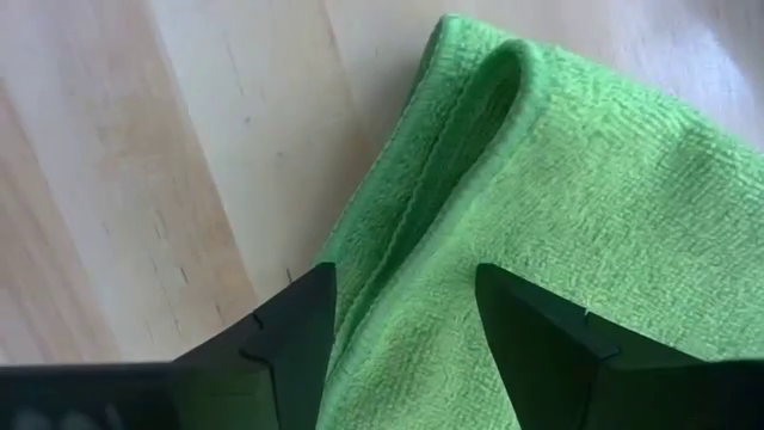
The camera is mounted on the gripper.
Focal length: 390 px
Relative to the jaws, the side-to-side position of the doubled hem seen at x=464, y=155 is 1.2 cm to the right.
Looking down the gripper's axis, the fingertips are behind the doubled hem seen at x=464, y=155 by 0.6 cm.
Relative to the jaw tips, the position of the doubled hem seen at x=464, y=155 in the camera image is higher.
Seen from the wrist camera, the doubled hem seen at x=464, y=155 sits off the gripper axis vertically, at 3.4 cm up.
